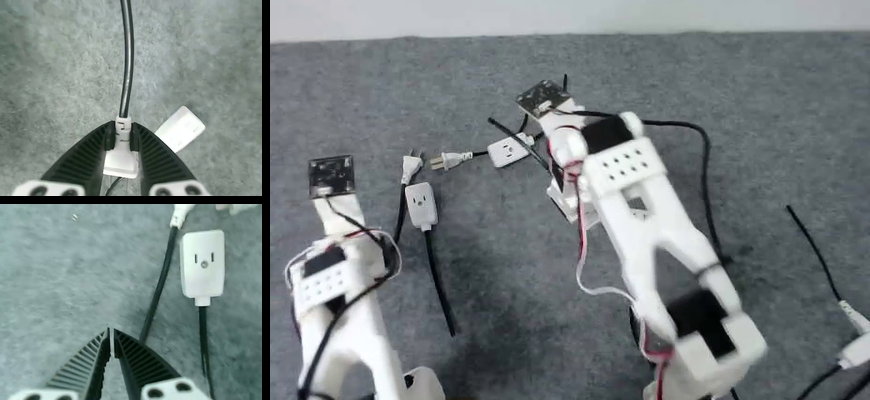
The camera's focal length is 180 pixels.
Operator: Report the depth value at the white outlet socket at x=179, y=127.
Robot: 19.1cm
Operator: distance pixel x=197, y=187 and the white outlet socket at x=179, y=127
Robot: 11.8cm
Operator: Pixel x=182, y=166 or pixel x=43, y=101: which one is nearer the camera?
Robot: pixel x=182, y=166
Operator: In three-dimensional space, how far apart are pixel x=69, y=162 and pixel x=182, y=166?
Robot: 5.3cm
